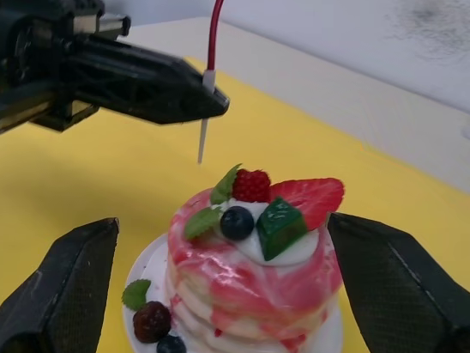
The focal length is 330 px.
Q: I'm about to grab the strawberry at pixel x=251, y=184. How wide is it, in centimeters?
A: Roughly 1.7 cm.
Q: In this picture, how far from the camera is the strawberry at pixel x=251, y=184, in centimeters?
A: Somewhere near 15.1 cm.
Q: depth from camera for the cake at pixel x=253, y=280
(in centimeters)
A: The camera is 13.5 cm from the cake at pixel x=253, y=280.
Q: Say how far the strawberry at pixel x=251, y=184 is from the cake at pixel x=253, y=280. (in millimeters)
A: Best guess: 42 mm.
